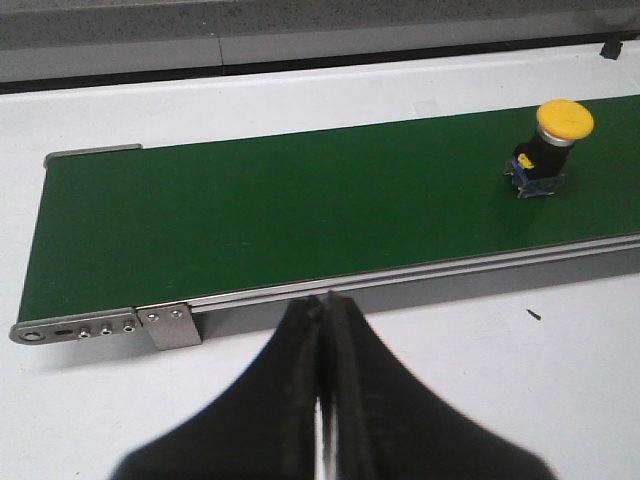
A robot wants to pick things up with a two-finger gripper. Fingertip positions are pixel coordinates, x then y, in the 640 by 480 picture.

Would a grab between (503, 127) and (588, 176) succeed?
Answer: Yes

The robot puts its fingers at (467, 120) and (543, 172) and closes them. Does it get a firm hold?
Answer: No

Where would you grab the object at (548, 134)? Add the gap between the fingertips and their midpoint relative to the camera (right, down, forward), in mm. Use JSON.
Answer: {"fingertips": [[516, 117], [571, 178]], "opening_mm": 69, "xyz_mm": [170, -56, 381]}

